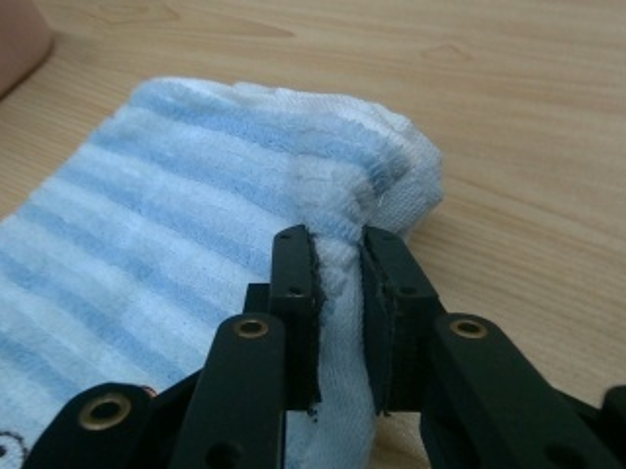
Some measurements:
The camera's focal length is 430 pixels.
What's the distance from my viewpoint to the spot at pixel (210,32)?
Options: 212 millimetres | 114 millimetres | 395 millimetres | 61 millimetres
212 millimetres
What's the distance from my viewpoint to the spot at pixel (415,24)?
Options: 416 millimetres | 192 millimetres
192 millimetres
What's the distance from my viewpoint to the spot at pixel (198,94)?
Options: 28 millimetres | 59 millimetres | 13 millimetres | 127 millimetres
127 millimetres
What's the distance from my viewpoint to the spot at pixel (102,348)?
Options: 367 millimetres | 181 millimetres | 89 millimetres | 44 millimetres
89 millimetres
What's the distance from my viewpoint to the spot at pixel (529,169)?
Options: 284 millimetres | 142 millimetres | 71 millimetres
142 millimetres
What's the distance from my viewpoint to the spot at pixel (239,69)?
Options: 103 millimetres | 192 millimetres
192 millimetres
